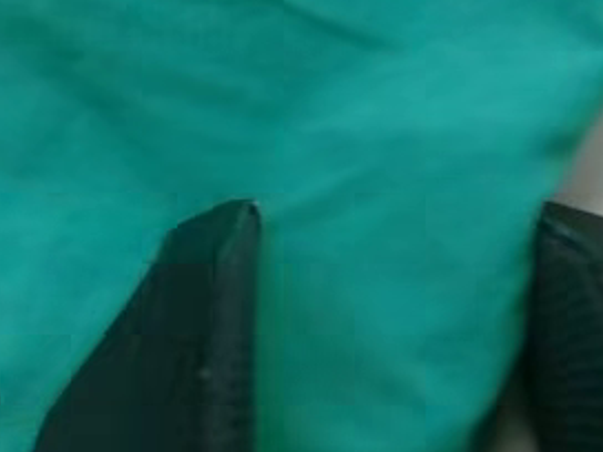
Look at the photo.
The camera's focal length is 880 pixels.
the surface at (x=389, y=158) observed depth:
0.089 metres
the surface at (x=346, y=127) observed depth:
0.092 metres
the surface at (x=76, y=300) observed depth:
0.099 metres
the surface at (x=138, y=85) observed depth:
0.099 metres
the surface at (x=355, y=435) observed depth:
0.089 metres
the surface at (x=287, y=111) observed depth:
0.095 metres
